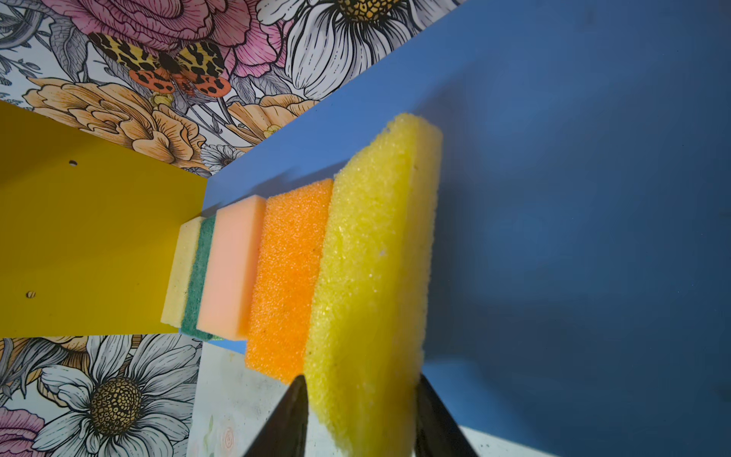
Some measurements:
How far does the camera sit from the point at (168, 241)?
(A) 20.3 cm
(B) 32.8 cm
(B)
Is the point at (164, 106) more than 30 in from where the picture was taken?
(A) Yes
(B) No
(B)
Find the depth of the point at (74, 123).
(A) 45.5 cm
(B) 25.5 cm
(A)
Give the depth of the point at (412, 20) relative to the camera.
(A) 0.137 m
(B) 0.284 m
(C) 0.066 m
(B)
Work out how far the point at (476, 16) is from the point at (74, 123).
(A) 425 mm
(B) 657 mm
(B)
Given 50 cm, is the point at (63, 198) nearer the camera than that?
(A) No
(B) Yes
(B)
